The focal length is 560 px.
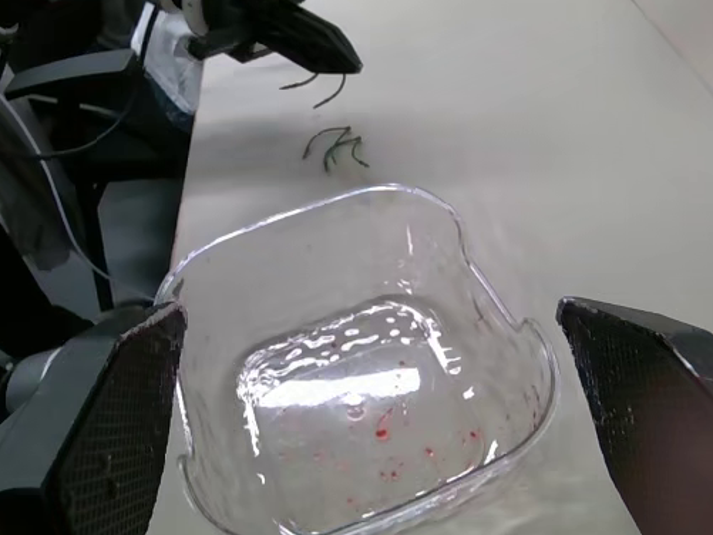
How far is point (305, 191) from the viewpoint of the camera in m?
0.397

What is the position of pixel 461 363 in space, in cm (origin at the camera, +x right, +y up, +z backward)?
(5.5, -5.0, -29.6)

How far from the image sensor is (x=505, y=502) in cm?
24.8

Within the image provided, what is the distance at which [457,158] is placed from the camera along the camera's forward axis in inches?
15.49

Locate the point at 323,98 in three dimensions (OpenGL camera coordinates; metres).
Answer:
(-0.028, 0.141, -0.465)

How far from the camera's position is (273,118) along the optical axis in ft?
1.506

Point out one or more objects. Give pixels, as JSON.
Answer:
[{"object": "thin green stem", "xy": [313, 81]}]

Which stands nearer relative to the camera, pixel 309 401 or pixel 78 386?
pixel 78 386

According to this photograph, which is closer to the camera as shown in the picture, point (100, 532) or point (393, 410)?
point (100, 532)

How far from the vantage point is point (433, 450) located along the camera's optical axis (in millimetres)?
270

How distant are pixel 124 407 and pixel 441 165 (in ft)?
1.135

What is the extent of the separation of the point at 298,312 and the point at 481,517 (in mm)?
150

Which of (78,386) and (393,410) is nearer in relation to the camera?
(78,386)

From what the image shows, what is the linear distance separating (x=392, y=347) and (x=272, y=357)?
6.9 cm

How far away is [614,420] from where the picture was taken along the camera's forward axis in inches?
3.36

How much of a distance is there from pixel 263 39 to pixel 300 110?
10.2 centimetres

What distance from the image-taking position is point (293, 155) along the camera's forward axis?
1.394ft

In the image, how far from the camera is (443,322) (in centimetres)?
31.2
